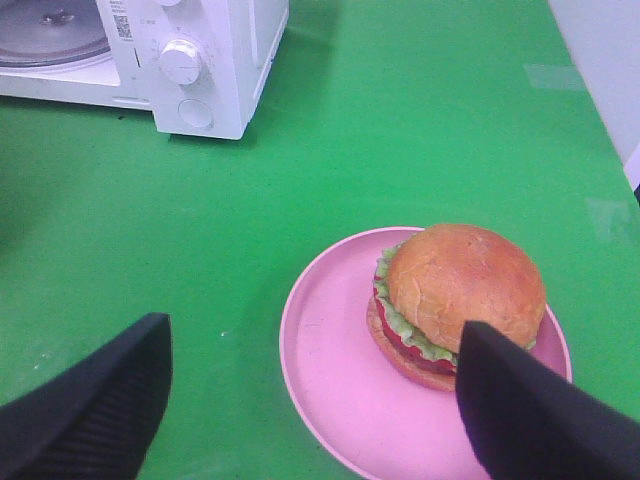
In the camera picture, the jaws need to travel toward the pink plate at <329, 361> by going down.
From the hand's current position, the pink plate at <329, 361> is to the right.
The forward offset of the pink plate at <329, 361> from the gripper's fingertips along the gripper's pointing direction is 21.4 centimeters.
